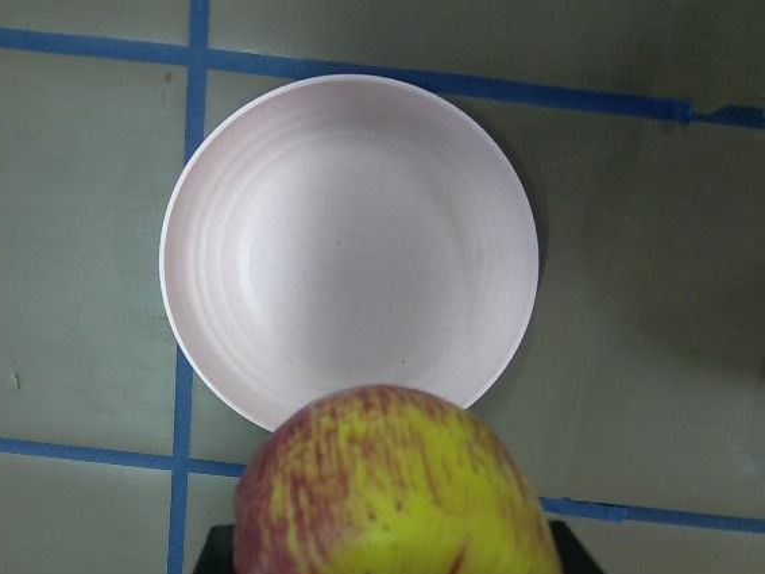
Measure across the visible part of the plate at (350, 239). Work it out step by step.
Real size ≈ 19.6 cm
Edge pixels: (160, 269), (532, 225)
Size in pixels = √((532 − 160)² + (269 − 225)²) = 375 px
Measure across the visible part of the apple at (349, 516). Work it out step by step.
Real size ≈ 6.7 cm
Edge pixels: (236, 516), (544, 516)
Size in pixels = 544 − 236 = 308 px
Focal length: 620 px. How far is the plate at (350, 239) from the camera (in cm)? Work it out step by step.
Depth = focal length × real size ÷ size in pixels = 620 × 19.6 ÷ 375 = 32.4 cm
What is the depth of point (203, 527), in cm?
40.8
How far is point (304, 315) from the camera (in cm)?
36.0
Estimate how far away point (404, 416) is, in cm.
13.6
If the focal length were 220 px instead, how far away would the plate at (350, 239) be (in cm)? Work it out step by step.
Depth = focal length × real size ÷ size in pixels = 220 × 19.6 ÷ 375 = 11.5 cm
